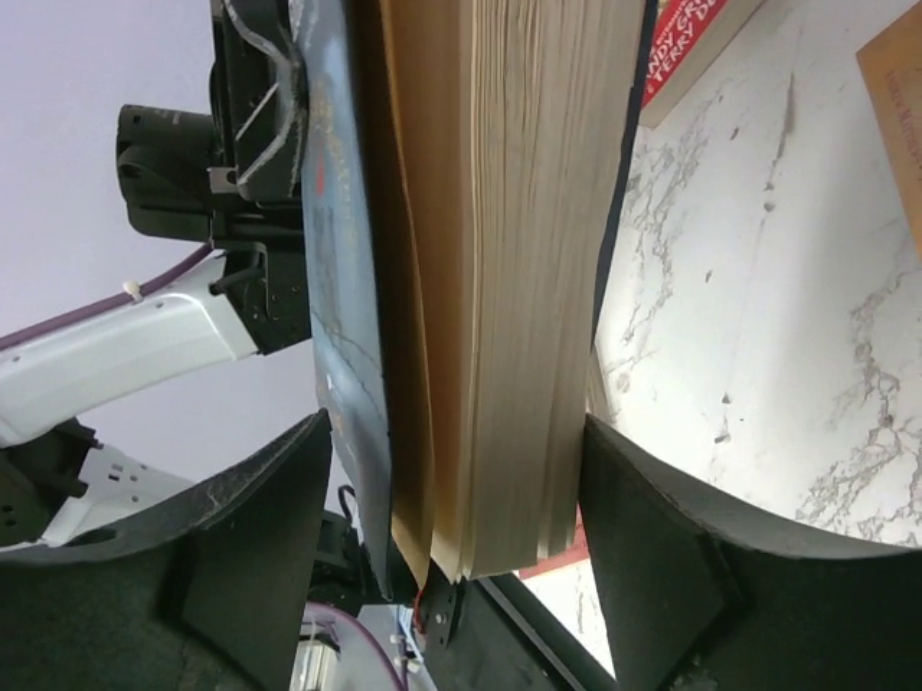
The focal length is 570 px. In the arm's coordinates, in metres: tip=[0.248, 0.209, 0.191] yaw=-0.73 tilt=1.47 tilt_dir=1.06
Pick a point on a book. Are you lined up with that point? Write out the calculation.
Book: at (693, 32)
Where the gripper would land if lowered straight down: (868, 483)
Gap right in the picture ≈ 0.003 m
Gap up in the picture ≈ 0.253 m
Picture right, in the arm's axes = (cos(yaw), sin(yaw)) = (cos(-0.73), sin(-0.73)) = (0.745, -0.667)
Picture up, in the arm's axes = (-sin(yaw), cos(yaw)) = (0.667, 0.745)
Move = gap right × picture right + gap up × picture up = 0.003 × (0.745, -0.667) + 0.253 × (0.667, 0.745) = (0.171, 0.186) m
Goal = tip + move = (0.248, 0.209) + (0.171, 0.186) = (0.419, 0.395) m
Length of the move = √(0.171² + 0.186²) = 0.253 m
Lined up (within 0.02 m)? 0.253 ≥ 0.02, so no
